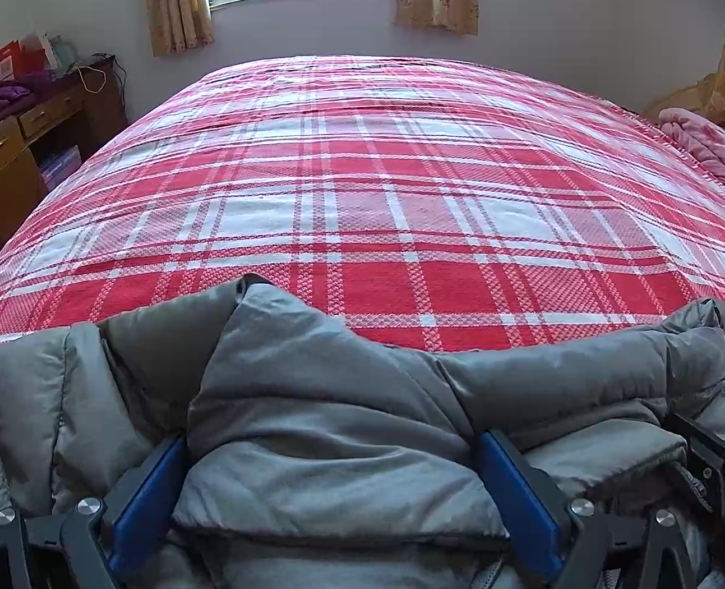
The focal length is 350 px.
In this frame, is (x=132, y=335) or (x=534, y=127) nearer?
(x=132, y=335)

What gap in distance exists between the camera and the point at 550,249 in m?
0.192

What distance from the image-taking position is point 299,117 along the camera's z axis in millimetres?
349

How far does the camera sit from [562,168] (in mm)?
277

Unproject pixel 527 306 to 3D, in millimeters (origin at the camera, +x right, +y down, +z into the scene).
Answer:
(82, 4, 158)

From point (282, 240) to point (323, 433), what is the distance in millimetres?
124

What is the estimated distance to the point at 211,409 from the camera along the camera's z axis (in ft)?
0.283

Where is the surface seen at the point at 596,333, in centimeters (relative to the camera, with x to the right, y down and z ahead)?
(12.2, 1.6, 14.8)

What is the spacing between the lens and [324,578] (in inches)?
2.26

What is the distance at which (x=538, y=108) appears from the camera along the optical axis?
0.484m

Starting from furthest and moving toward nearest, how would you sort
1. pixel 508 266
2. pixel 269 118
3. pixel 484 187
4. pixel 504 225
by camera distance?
pixel 269 118
pixel 484 187
pixel 504 225
pixel 508 266

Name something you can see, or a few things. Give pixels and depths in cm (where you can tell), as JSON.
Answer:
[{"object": "wooden desk", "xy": [5, 151]}, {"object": "pink quilt", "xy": [722, 161]}, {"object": "grey quilted puffer jacket", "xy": [319, 396], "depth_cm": 8.5}]

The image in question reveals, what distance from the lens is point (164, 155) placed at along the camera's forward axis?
287 millimetres

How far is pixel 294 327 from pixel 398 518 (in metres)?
0.057

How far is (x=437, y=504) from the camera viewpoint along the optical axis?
0.072 m

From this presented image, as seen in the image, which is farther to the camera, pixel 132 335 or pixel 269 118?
pixel 269 118

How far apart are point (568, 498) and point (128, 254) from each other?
0.233 meters

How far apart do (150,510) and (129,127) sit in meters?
0.642
